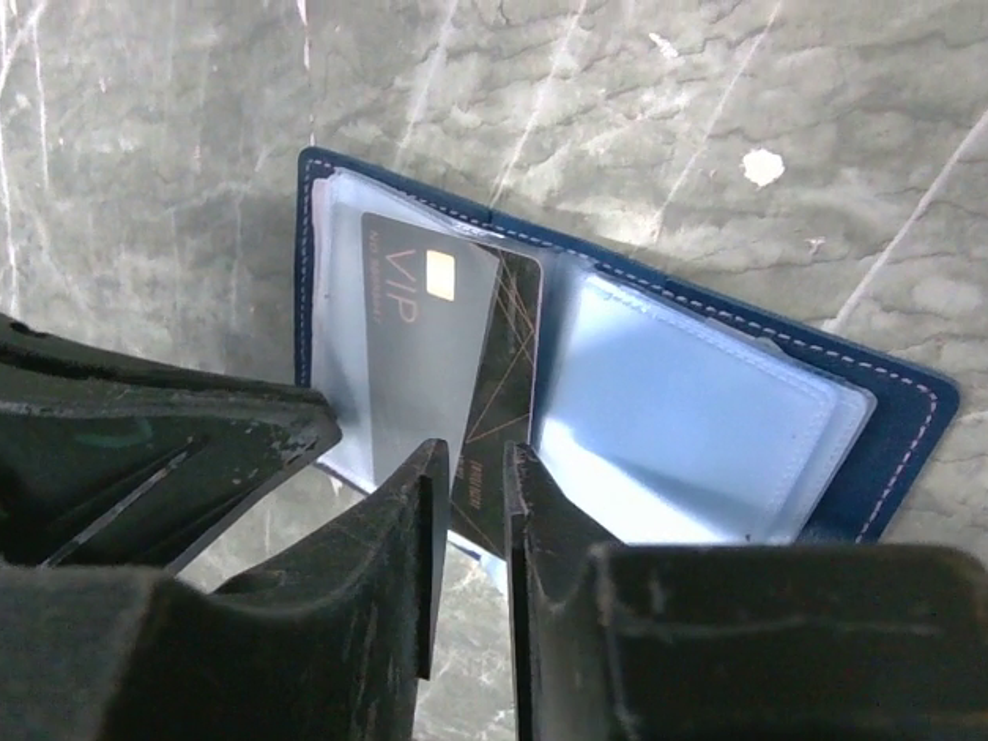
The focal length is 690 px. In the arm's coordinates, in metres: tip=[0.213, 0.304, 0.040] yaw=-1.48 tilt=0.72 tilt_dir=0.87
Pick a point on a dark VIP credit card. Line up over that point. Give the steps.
Dark VIP credit card: pixel (432, 276)
Spot straight below the gripper: (519, 428)
Error right in the image ≈ -0.023 m
Error up in the image ≈ 0.034 m
Image right, in the arm's axes = (cos(yaw), sin(yaw)) = (cos(-1.48), sin(-1.48)) = (0.091, -0.996)
Image up, in the arm's axes = (-sin(yaw), cos(yaw)) = (0.996, 0.091)
Move = error right * image right + error up * image up = -0.023 * (0.091, -0.996) + 0.034 * (0.996, 0.091) = (0.032, 0.026) m
New position = tip + move = (0.213, 0.304) + (0.032, 0.026) = (0.245, 0.330) m
Distance to move = sqrt(0.032^2 + 0.026^2) = 0.041 m
Lined up before the move (within 0.02 m)? 0.041 >= 0.02, so no
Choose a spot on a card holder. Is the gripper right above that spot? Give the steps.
Card holder: pixel (859, 405)
Spot straight below the gripper: (519, 428)
Error right in the image ≈ 0.070 m
Error up in the image ≈ 0.020 m
Image right, in the arm's axes = (cos(yaw), sin(yaw)) = (cos(-1.48), sin(-1.48)) = (0.091, -0.996)
Image up, in the arm's axes = (-sin(yaw), cos(yaw)) = (0.996, 0.091)
Move = error right * image right + error up * image up = 0.070 * (0.091, -0.996) + 0.020 * (0.996, 0.091) = (0.026, -0.068) m
New position = tip + move = (0.213, 0.304) + (0.026, -0.068) = (0.239, 0.236) m
Distance to move = sqrt(0.026^2 + (-0.068)^2) = 0.073 m
Lined up (within 0.02 m)? 0.073 >= 0.02, so no
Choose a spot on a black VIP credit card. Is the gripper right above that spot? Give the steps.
Black VIP credit card: pixel (506, 379)
Spot straight below the gripper: (519, 428)
Error right in the image ≈ -0.003 m
Error up in the image ≈ 0.011 m
Image right, in the arm's axes = (cos(yaw), sin(yaw)) = (cos(-1.48), sin(-1.48)) = (0.091, -0.996)
Image up, in the arm's axes = (-sin(yaw), cos(yaw)) = (0.996, 0.091)
Move = error right * image right + error up * image up = -0.003 * (0.091, -0.996) + 0.011 * (0.996, 0.091) = (0.011, 0.004) m
New position = tip + move = (0.213, 0.304) + (0.011, 0.004) = (0.224, 0.308) m
Distance to move = sqrt(0.011^2 + 0.004^2) = 0.012 m
Lined up (within 0.02 m)? 0.012 < 0.02, so yes
